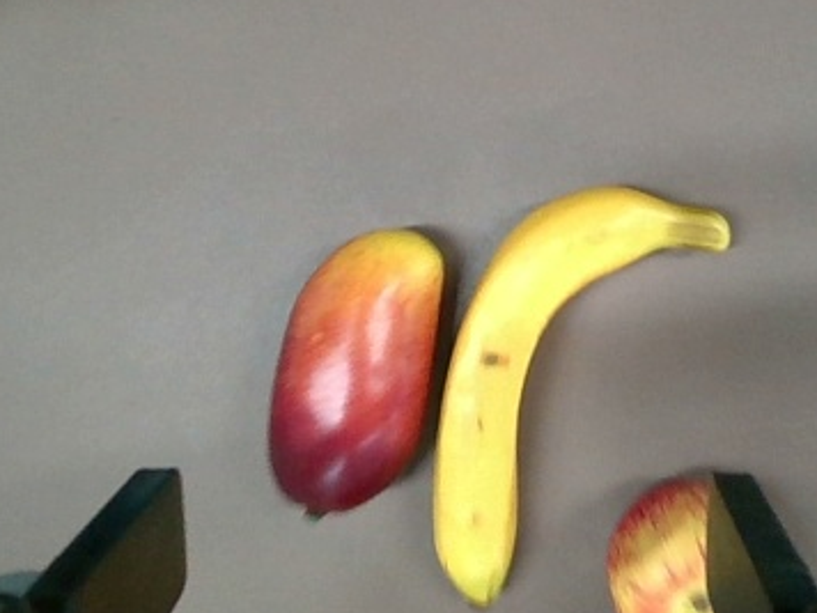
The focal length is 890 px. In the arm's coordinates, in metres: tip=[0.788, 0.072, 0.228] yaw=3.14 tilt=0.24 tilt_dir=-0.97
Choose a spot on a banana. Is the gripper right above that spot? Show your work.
Banana: at (517, 382)
Where the gripper would land: (552, 378)
Offset right in the picture ~ -0.011 m
Offset up in the picture ~ 0.003 m
Picture right, in the arm's axes = (cos(yaw), sin(yaw)) = (cos(3.14), sin(3.14)) = (-1.000, 0.002)
Picture up, in the arm's axes = (-sin(yaw), cos(yaw)) = (-0.002, -1.000)
Move = offset right * picture right + offset up * picture up = -0.011 * (-1.000, 0.002) + 0.003 * (-0.002, -1.000) = (0.011, -0.003) m
Goal = tip + move = (0.788, 0.072) + (0.011, -0.003) = (0.799, 0.069) m
Distance to move = sqrt(0.011**2 + (-0.003)**2) = 0.011 m
Lined up (within 0.02 m)? 0.011 < 0.02, so yes
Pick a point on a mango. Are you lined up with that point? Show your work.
Mango: at (359, 366)
Where the gripper would land: (552, 378)
Offset right in the picture ~ -0.071 m
Offset up in the picture ~ 0.011 m
Picture right, in the arm's axes = (cos(yaw), sin(yaw)) = (cos(3.14), sin(3.14)) = (-1.000, 0.002)
Picture up, in the arm's axes = (-sin(yaw), cos(yaw)) = (-0.002, -1.000)
Move = offset right * picture right + offset up * picture up = -0.071 * (-1.000, 0.002) + 0.011 * (-0.002, -1.000) = (0.071, -0.011) m
Goal = tip + move = (0.788, 0.072) + (0.071, -0.011) = (0.859, 0.061) m
Distance to move = sqrt(0.071**2 + (-0.011)**2) = 0.072 m
Lined up (within 0.02 m)? 0.072 >= 0.02, so no
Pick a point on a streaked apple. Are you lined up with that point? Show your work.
Streaked apple: at (675, 588)
Where the gripper would land: (552, 378)
Offset right in the picture ~ 0.048 m
Offset up in the picture ~ -0.068 m
Picture right, in the arm's axes = (cos(yaw), sin(yaw)) = (cos(3.14), sin(3.14)) = (-1.000, 0.002)
Picture up, in the arm's axes = (-sin(yaw), cos(yaw)) = (-0.002, -1.000)
Move = offset right * picture right + offset up * picture up = 0.048 * (-1.000, 0.002) + (-0.068) * (-0.002, -1.000) = (-0.048, 0.068) m
Goal = tip + move = (0.788, 0.072) + (-0.048, 0.068) = (0.740, 0.140) m
Distance to move = sqrt((-0.048)**2 + 0.068**2) = 0.083 m
Lined up (within 0.02 m)? 0.083 >= 0.02, so no
